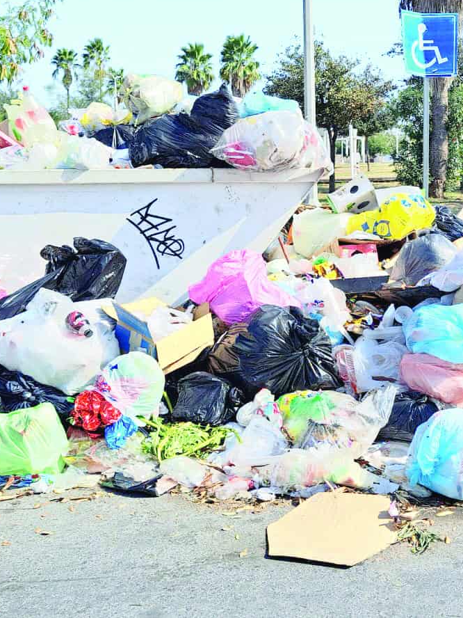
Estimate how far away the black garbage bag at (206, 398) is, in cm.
411.3
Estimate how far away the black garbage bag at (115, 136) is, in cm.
584.0
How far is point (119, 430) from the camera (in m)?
3.814
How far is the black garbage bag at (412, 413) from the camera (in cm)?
392.2
